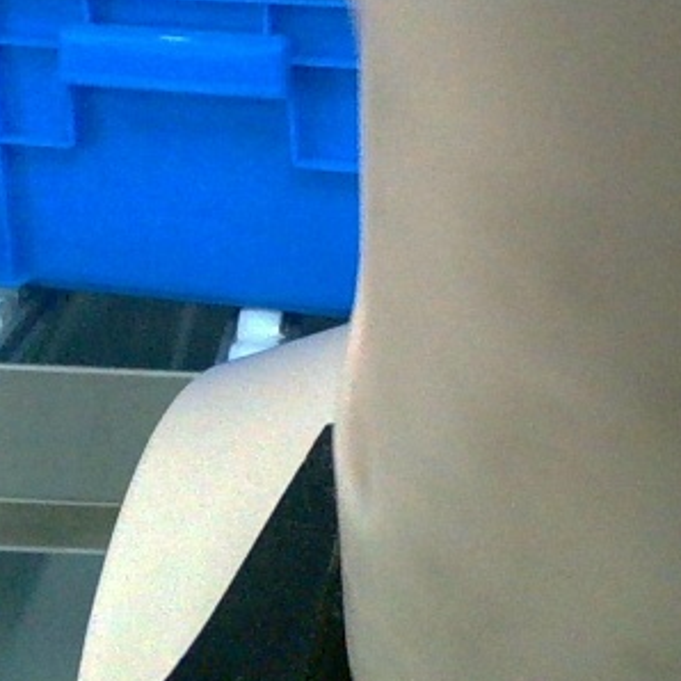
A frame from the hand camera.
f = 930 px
### Suppose another picture is butted against this photo's left edge. Is the handle located at column 113, row 58 nearer that shared border than the opposite edge?
yes

### Which side edge of the image, left or right, would the handle located at column 113, row 58 reach if pushed sideways along the longest route out?
right

